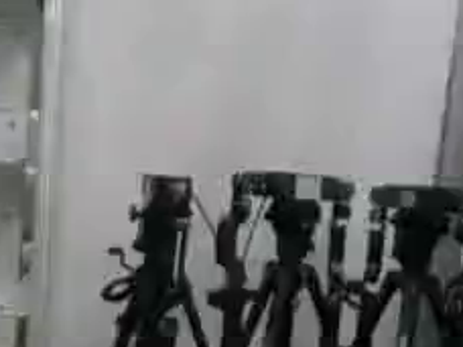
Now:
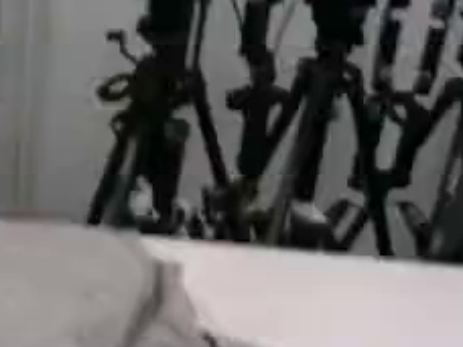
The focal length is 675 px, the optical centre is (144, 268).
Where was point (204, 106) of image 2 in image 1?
[190, 306]
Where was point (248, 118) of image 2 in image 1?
[227, 312]
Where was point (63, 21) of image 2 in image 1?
[71, 234]
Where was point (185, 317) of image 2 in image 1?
out of view
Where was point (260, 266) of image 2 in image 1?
out of view
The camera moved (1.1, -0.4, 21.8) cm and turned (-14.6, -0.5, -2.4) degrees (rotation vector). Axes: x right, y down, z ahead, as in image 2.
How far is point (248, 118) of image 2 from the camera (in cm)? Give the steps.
Match in image 1: (227, 312)
Lens distortion: small
Without the rotation = (227, 312) rotated by (14.6, 0.5, 2.4) degrees = (236, 142)
Disparity in y = 142 - 118 = 24 px
Pixels from centre = 142 - 268 = -126 px
Depth = (focal length * move down - pixels from centre * move ahead) / disparity = (675 * (-0.4) - (-126) * 21.8) / 24 = (-270 - (-2746.8)) / 24 = 2476.8 / 24 = 103.2 cm
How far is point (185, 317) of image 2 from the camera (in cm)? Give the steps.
Match in image 1: out of view, so can't triangulate
Depth: about 38.3 cm
